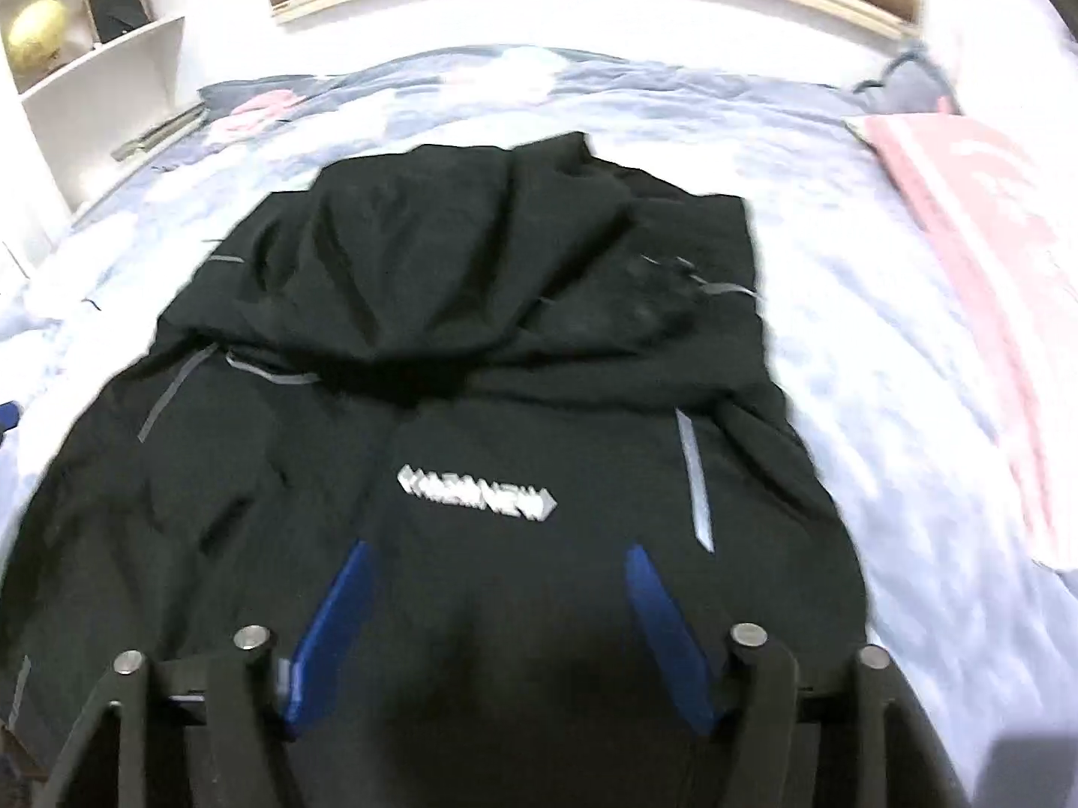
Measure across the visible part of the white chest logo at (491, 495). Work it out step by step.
True size ≈ 8.0 cm
Edge pixels: (397, 479), (555, 507)
Apparent size = √((555 − 397)² + (507 − 479)²) = 160 px
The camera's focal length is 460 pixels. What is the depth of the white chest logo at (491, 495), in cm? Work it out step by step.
Depth = focal length × true size ÷ apparent size = 460 × 8.0 ÷ 160 = 23.0 cm
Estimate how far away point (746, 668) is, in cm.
6.2
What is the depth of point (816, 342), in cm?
26.9
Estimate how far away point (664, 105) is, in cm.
54.0
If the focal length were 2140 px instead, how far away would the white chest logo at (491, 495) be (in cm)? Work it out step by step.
Depth = focal length × true size ÷ apparent size = 2140 × 8.0 ÷ 160 = 107.0 cm
